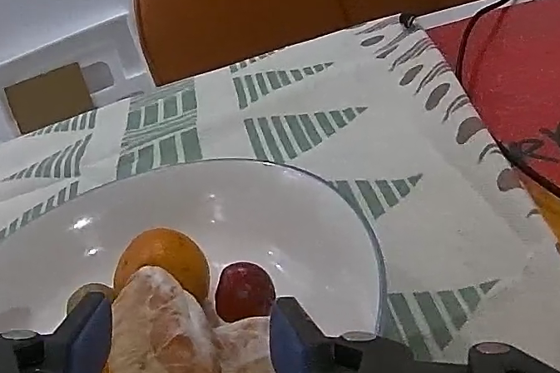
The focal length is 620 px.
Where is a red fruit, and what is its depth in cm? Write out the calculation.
Pixel: (245, 291)
Opposite edges: (214, 296), (273, 284)
Size in pixels = √((273 - 214)² + (296 - 284)²) = 60 px
Physical size ≈ 2.3 cm
Distance from the camera = focal length × physical size / size in pixels = 620 × 2.3 / 60 = 23.8 cm
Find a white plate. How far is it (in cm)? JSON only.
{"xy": [283, 220], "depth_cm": 25.1}
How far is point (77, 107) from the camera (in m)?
1.773
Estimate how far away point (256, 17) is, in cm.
69.8
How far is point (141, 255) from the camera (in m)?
0.244
